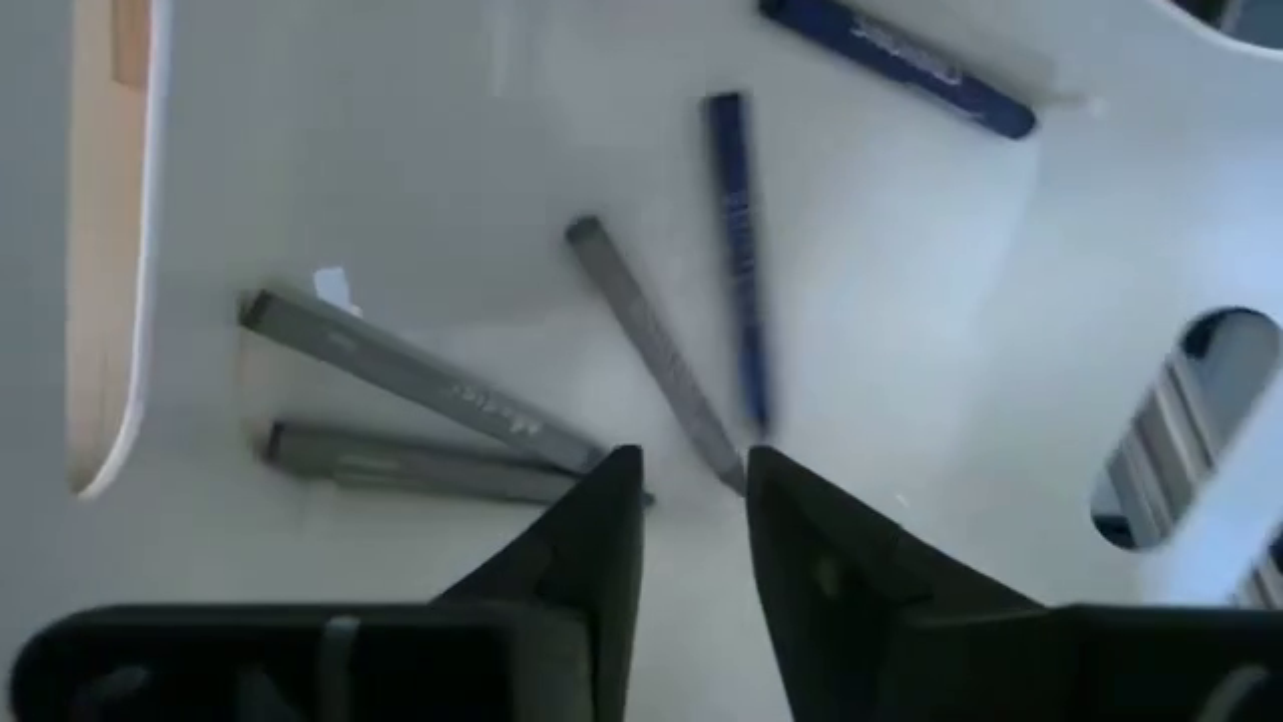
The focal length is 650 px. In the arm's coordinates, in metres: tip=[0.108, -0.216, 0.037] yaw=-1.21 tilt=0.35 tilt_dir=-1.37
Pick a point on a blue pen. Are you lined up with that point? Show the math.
Blue pen: at (724, 107)
Where the gripper would land: (625, 380)
Error right in the picture ≈ 0.022 m
Error up in the picture ≈ 0.057 m
Picture right, in the arm's axes = (cos(yaw), sin(yaw)) = (cos(-1.21), sin(-1.21)) = (0.353, -0.936)
Picture up, in the arm's axes = (-sin(yaw), cos(yaw)) = (0.936, 0.353)
Move = error right × picture right + error up × picture up = 0.022 × (0.353, -0.936) + 0.057 × (0.936, 0.353) = (0.061, 0.000) m
Target = tip + move = (0.108, -0.216) + (0.061, 0.000) = (0.169, -0.216) m
Distance to move = √(0.061² + 0.000²) = 0.061 m
Lined up (within 0.02 m)? 0.061 ≥ 0.02, so no
